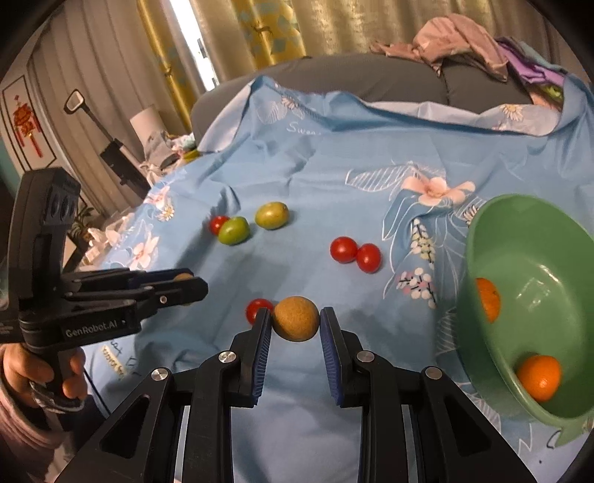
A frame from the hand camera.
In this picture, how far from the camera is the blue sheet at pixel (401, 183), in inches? 10.3 inches
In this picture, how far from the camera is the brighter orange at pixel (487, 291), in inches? 5.3 inches
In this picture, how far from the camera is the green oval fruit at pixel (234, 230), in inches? 11.4 inches
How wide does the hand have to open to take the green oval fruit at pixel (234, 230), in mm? 45 millimetres
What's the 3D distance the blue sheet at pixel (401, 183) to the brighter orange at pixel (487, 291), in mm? 176 millimetres
